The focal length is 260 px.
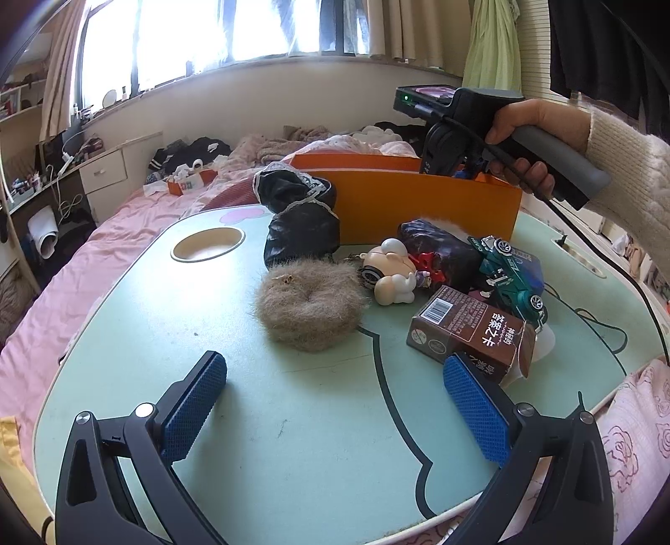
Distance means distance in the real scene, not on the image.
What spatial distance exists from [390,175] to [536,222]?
0.351 meters

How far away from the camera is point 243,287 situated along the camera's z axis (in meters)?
0.171

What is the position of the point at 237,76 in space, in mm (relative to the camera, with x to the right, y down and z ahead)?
(-521, -1119, 1012)

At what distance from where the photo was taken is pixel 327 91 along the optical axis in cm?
111.8

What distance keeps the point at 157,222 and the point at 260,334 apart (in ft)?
2.653

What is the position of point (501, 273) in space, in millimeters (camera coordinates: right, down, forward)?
(103, -3, 131)

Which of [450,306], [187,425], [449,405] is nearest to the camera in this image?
[187,425]

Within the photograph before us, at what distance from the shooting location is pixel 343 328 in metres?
0.122

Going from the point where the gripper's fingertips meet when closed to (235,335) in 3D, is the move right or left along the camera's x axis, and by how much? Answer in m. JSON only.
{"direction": "left", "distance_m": 0.054}

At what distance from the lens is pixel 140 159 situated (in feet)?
3.219

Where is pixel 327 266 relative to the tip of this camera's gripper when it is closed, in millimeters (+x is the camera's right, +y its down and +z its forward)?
(-2, -42, 7)

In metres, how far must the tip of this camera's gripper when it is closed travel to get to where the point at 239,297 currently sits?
0.071

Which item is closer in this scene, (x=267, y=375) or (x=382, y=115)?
(x=267, y=375)

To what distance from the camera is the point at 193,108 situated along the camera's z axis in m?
1.072

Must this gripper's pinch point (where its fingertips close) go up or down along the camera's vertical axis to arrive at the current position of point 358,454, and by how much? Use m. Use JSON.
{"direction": "down", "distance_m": 0.032}

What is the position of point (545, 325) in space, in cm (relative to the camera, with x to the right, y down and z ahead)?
(15.1, 3.3, 13.2)

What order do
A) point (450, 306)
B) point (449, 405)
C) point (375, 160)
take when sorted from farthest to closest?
1. point (375, 160)
2. point (450, 306)
3. point (449, 405)

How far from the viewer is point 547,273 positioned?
0.639ft

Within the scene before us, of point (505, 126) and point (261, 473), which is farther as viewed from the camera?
point (505, 126)

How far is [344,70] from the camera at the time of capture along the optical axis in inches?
41.32

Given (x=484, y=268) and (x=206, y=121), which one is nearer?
(x=484, y=268)

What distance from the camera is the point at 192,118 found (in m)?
1.105

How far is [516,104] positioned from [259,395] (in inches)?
10.33

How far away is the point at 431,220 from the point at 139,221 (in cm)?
93.8

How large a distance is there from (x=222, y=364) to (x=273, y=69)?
1.510 metres

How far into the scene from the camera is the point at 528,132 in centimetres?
13.0

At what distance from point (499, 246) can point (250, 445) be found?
0.563ft
